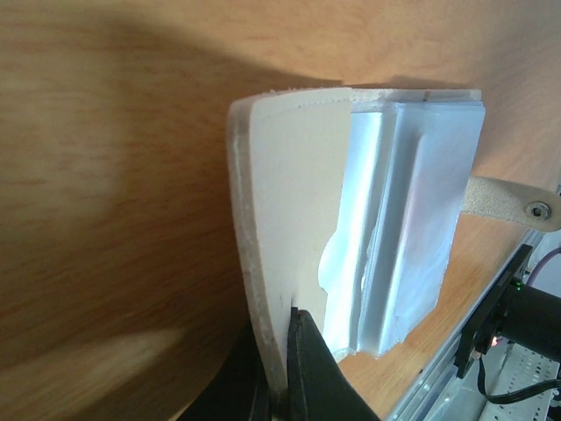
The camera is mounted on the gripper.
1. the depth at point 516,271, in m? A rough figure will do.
0.38
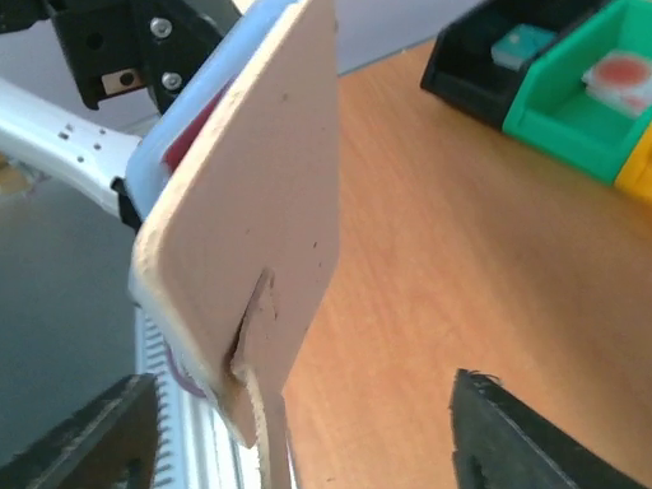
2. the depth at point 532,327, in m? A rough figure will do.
0.42
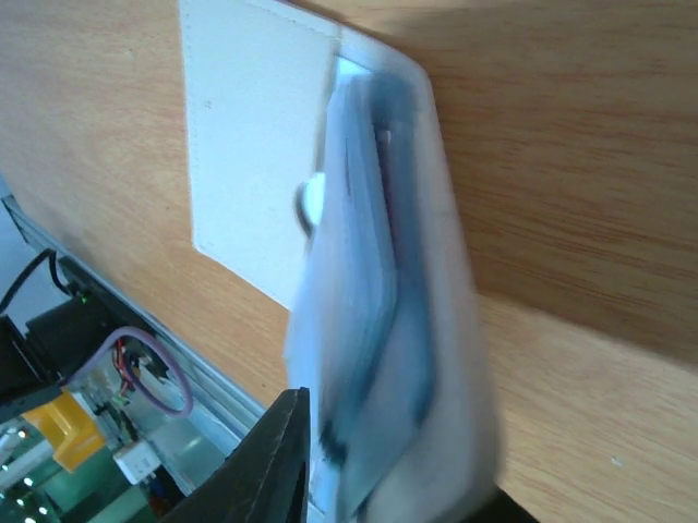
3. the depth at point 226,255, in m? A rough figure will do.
0.20
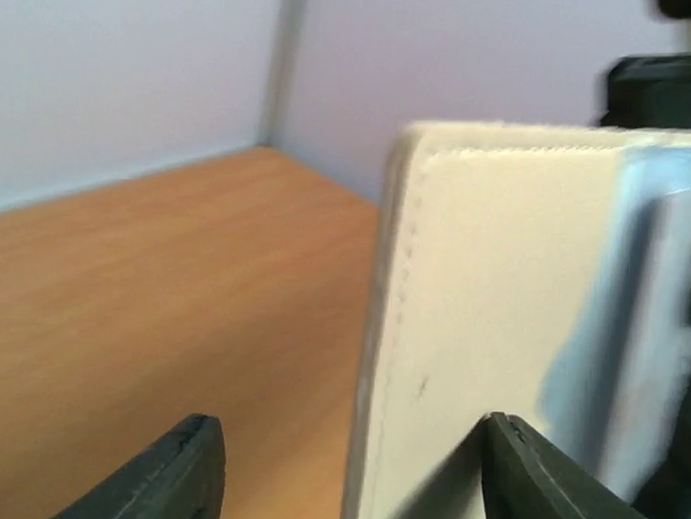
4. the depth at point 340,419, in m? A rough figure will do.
0.48
